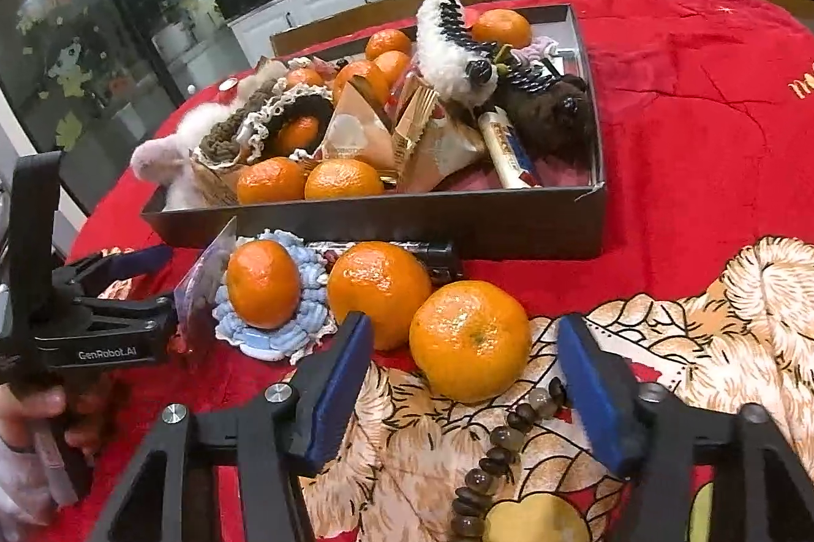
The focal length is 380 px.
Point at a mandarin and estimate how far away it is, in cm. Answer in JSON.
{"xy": [468, 334], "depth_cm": 11.0}
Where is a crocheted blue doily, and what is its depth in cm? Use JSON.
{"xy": [295, 337], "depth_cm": 14.6}
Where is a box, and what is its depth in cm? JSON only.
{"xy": [540, 221], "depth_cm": 13.5}
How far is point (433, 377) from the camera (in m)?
0.11
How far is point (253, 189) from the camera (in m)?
0.18
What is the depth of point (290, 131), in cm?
21.7
